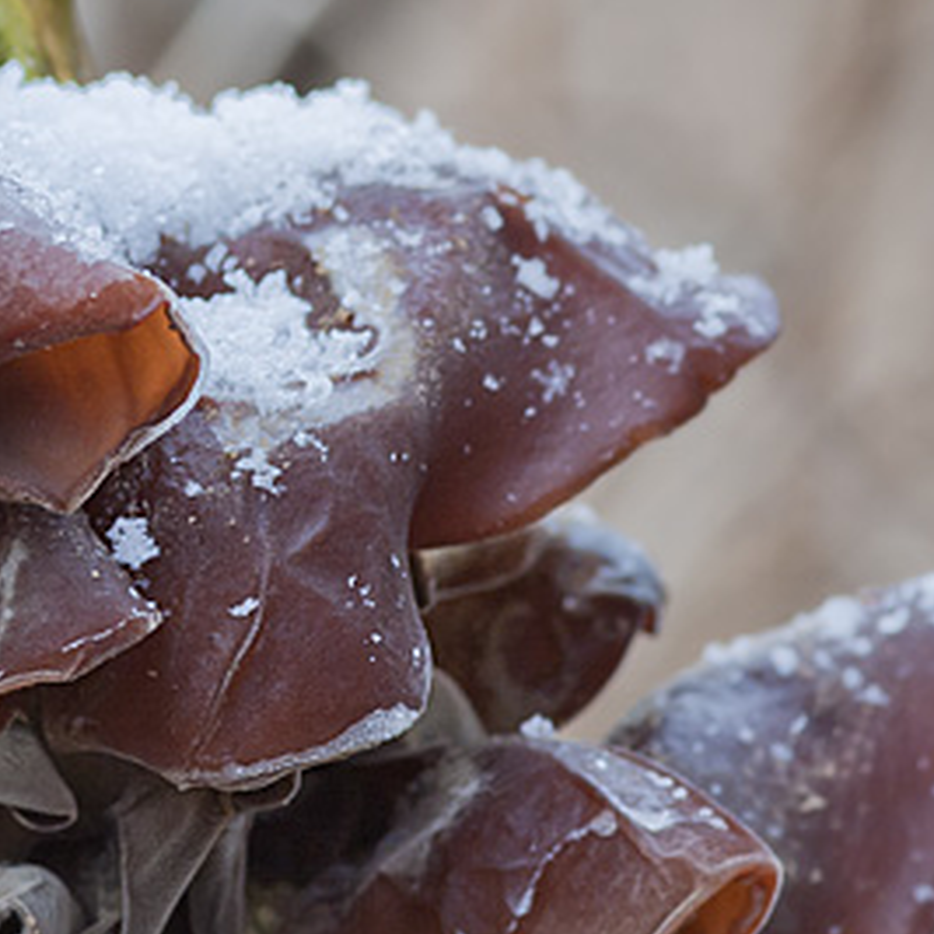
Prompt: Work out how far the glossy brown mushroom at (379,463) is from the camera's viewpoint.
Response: 19.6cm

